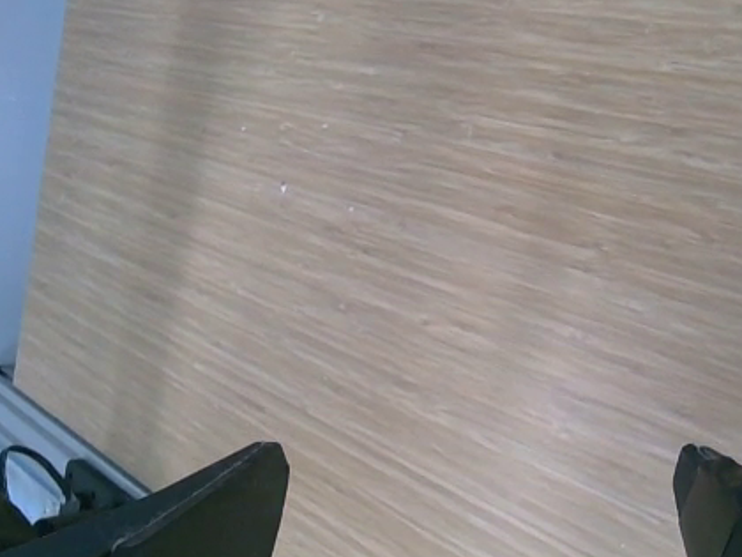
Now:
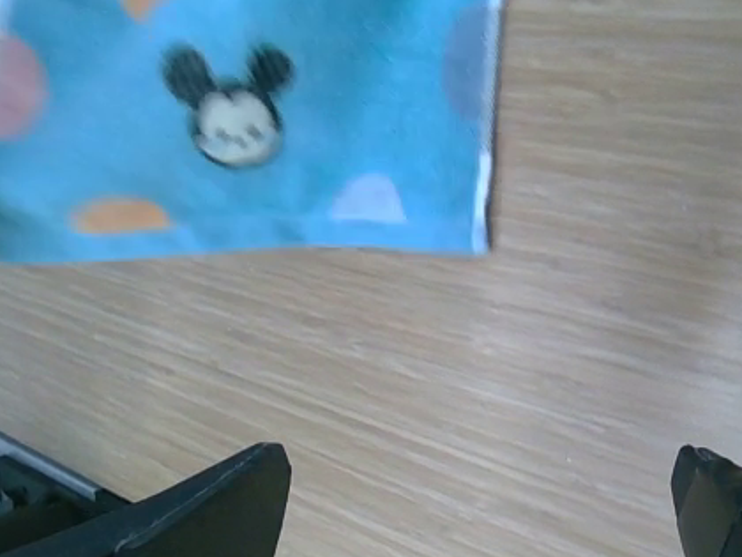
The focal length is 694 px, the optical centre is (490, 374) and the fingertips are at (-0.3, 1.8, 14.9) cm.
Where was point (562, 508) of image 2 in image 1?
out of view
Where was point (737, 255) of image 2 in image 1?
out of view
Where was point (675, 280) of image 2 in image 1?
out of view
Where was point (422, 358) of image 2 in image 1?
[501, 432]
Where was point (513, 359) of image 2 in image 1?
[586, 447]
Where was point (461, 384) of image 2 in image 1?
[533, 462]
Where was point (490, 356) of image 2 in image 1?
[564, 440]
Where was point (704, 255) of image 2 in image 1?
out of view
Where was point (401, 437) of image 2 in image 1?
[468, 501]
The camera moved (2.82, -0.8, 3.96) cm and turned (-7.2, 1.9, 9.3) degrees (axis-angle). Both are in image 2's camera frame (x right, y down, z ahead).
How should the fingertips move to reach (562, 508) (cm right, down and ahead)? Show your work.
Match in image 1: out of view, so can't triangulate
Depth ≈ 32.3 cm
Right of the camera = (x − centre x) × depth / focal length = (562 − 490) × 32.3 / 694 = 3.4 cm
Down from the camera = (y − centre y) × depth / focal length = (508 − 374) × 32.3 / 694 = 6.2 cm
From the fingertips = (right, down, depth) − fingertips = (3.4, 6.2, 32.3) − (-0.3, 1.8, 14.9) = (3.7, 4.4, 17.4) cm
Between the fingers? no
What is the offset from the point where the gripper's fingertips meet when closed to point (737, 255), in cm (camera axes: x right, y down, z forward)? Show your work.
Match in image 1: out of view, so can't triangulate
Depth ≈ 26.1 cm
Right of the camera = (x − centre x) × depth / focal length = (737 − 490) × 26.1 / 694 = 9.3 cm
Down from the camera = (y − centre y) × depth / focal length = (255 − 374) × 26.1 / 694 = -4.5 cm
From the fingertips = (right, down, depth) − fingertips = (9.3, -4.5, 26.1) − (-0.3, 1.8, 14.9) = (9.6, -6.3, 11.2) cm
Between the fingers? no
